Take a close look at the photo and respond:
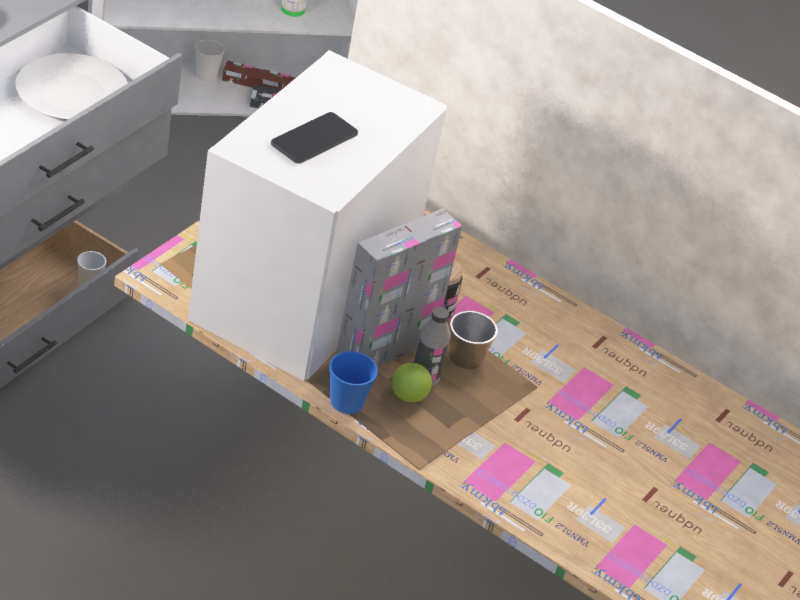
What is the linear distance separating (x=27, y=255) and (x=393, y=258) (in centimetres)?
152.3

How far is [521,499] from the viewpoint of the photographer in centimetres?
327.4

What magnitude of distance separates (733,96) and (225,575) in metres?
1.449

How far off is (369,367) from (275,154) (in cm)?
42.5

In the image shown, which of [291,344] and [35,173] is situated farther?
[35,173]

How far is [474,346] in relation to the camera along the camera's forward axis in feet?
11.292

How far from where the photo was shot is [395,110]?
3.388 m

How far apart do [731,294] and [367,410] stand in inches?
29.99

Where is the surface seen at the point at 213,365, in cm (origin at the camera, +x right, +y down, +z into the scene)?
(-43.6, 15.3, 435.0)

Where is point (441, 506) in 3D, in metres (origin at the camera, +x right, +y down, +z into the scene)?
(0.092, 0.459, 4.136)

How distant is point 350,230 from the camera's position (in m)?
3.244

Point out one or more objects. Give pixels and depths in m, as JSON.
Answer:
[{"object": "cup", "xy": [351, 380], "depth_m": 3.386}, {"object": "box", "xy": [398, 286], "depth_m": 3.336}]

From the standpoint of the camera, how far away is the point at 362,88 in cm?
342.3

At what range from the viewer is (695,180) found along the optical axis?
138.32 inches

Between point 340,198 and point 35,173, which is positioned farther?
point 35,173

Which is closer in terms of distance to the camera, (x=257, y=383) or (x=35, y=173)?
(x=35, y=173)

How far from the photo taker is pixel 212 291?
3.396 metres

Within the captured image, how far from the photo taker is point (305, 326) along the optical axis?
10.901ft
